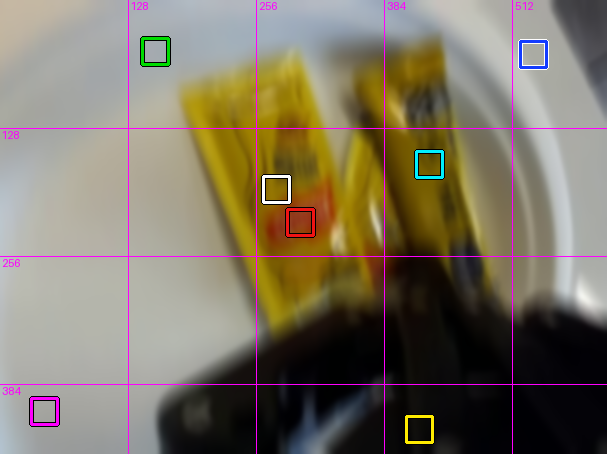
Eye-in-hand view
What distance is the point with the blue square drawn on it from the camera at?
~175 millimetres.
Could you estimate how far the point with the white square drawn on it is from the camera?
~144 millimetres.
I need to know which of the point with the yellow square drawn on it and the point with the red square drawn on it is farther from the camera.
The point with the red square drawn on it.
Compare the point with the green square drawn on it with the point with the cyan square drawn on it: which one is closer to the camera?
The point with the green square drawn on it.
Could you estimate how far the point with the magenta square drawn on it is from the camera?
~141 millimetres.
